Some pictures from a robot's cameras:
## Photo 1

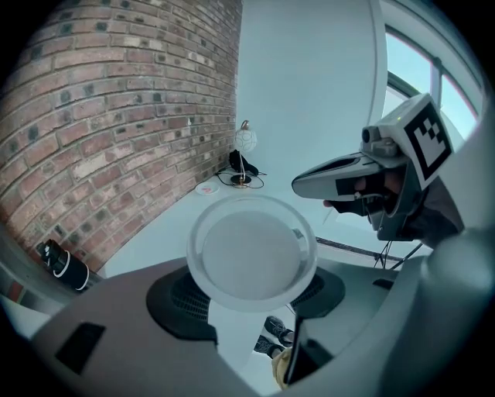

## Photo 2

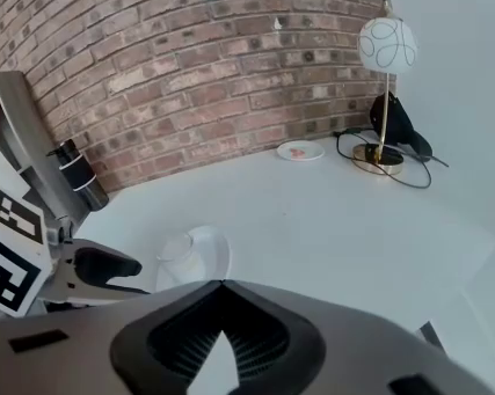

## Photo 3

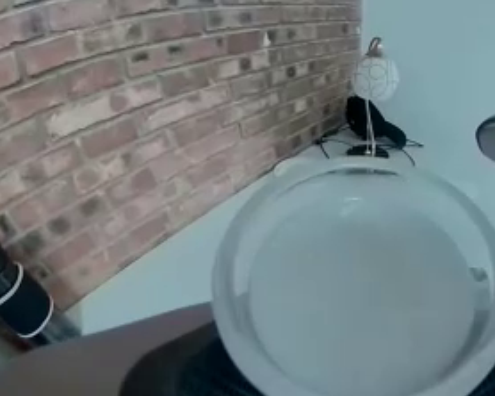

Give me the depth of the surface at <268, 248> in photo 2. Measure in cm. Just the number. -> 30.0
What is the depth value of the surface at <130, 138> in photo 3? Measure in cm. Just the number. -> 56.4
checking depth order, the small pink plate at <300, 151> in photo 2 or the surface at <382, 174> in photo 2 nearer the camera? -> surface at <382, 174> in photo 2
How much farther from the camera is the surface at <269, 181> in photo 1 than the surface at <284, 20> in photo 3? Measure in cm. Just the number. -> 19.1
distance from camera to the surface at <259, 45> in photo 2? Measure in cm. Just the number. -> 42.2
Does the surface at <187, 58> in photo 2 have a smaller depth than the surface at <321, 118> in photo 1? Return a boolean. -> true
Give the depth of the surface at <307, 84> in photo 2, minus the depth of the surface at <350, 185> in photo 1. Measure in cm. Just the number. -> 42.3
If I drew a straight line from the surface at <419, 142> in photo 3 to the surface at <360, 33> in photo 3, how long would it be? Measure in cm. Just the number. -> 52.1
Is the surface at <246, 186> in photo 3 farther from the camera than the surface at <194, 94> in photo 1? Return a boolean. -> true
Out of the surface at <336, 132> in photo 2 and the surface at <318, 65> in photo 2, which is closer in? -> surface at <318, 65> in photo 2
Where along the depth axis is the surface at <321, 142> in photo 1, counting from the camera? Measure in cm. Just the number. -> 73.7
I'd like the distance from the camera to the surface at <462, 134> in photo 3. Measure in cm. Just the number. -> 75.2
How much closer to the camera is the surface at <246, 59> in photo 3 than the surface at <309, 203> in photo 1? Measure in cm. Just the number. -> 38.3
